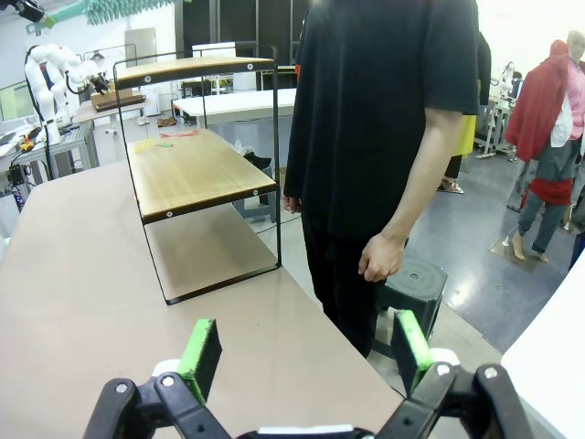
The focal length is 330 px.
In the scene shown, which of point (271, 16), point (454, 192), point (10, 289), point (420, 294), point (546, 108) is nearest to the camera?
point (10, 289)

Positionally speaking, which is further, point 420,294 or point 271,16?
point 271,16

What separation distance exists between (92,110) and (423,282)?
8.168ft

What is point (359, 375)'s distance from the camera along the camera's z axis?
390mm

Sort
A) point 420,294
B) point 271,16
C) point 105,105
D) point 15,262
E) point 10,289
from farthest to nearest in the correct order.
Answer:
point 271,16
point 105,105
point 420,294
point 15,262
point 10,289

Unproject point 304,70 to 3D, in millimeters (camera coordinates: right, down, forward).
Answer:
(28, -359, 690)

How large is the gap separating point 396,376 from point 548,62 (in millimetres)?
1932

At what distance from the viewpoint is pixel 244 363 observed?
40.6 cm

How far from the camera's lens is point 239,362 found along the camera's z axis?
407mm

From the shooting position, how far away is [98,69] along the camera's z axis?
196.2 centimetres

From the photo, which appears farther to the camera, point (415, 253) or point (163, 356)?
point (415, 253)

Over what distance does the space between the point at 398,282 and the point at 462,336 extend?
554 mm

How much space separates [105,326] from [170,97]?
6296mm

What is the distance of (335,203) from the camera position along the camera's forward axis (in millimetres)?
692

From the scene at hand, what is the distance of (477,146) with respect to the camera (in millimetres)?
4000

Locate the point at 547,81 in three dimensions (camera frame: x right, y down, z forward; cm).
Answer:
(148.4, -85.6, 136.0)

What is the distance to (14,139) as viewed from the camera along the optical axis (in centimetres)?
182.0

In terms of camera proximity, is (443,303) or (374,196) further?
(443,303)

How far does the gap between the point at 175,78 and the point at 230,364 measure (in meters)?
0.362

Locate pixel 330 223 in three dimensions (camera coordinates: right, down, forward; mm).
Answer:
(84, -12, 726)

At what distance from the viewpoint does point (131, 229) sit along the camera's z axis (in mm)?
681

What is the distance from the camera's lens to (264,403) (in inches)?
13.96

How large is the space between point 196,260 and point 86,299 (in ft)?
0.722
